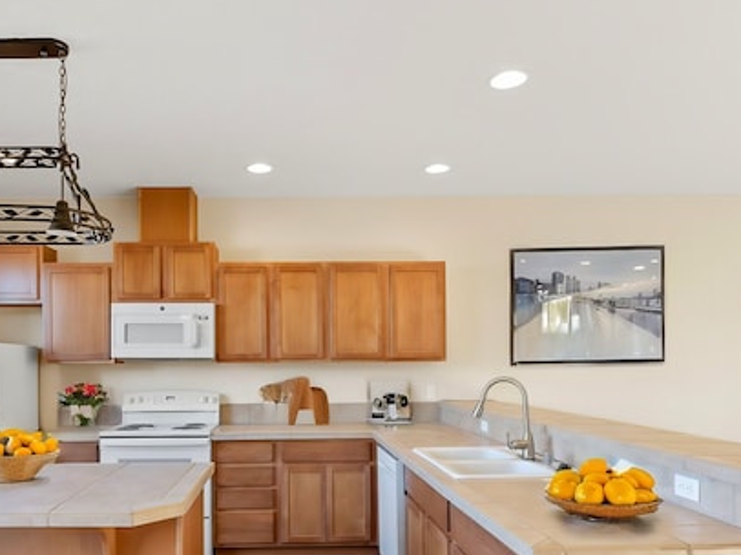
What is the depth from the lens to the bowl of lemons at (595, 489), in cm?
170.5
